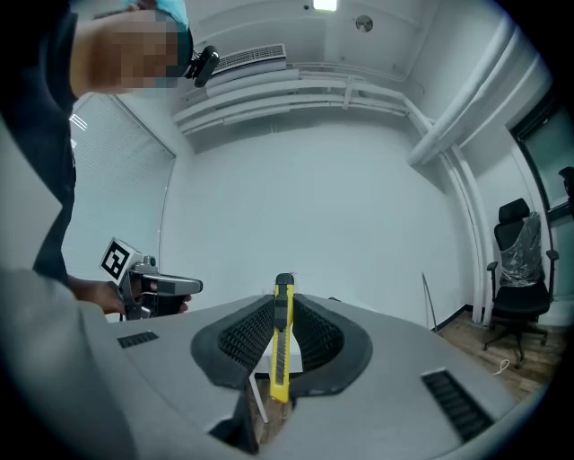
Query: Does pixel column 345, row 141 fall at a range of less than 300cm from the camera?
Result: yes
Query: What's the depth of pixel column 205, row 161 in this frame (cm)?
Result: 154.8
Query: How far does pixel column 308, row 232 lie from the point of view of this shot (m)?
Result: 1.230
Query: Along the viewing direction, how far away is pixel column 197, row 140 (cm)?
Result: 161.9
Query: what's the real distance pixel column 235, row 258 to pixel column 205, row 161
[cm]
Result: 136.4
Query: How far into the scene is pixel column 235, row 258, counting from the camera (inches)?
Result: 47.7
